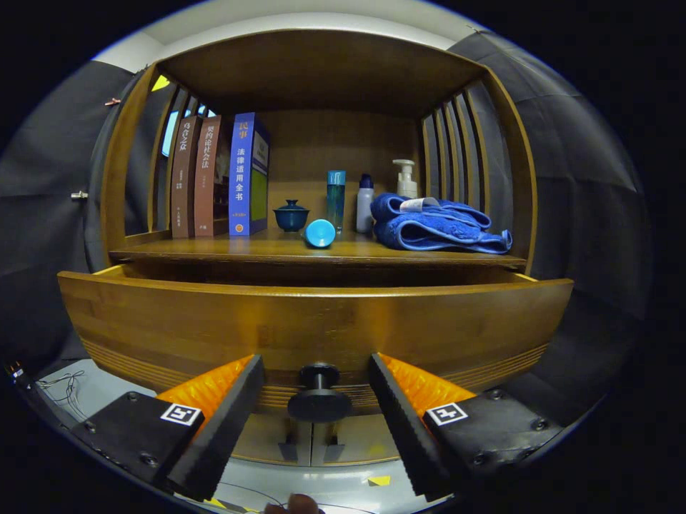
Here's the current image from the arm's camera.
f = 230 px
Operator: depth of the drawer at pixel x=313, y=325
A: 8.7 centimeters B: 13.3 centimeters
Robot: B
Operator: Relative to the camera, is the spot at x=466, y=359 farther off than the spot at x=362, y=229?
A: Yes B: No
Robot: B
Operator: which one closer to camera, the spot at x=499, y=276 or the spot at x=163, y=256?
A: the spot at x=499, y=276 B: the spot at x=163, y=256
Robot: B
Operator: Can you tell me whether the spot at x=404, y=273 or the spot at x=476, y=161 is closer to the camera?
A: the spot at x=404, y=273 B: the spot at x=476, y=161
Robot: A
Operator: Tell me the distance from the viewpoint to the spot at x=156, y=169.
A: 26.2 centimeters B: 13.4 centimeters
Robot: A
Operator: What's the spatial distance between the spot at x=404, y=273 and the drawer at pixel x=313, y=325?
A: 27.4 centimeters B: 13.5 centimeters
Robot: B
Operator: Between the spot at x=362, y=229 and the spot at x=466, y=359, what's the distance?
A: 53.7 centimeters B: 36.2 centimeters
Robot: B
